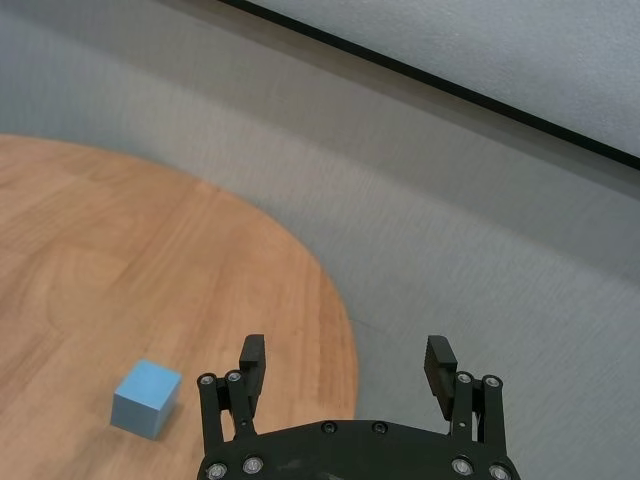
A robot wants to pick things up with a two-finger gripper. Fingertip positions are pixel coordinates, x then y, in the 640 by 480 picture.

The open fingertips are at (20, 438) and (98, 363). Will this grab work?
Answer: No

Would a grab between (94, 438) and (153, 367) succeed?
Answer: Yes

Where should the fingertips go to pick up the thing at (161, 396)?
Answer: [[108, 391], [183, 422]]

